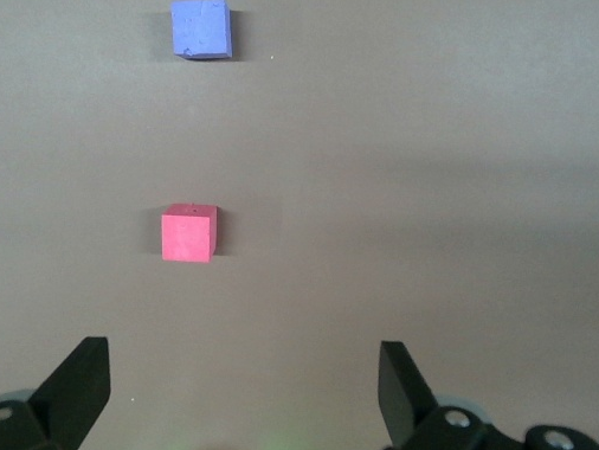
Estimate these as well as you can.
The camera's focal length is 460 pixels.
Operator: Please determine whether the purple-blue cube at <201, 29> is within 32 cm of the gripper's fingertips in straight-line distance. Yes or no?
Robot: no
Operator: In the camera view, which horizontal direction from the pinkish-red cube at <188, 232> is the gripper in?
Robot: right
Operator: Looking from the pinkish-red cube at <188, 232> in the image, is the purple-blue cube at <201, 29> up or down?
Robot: up
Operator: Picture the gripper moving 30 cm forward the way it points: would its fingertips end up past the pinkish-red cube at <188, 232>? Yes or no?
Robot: no
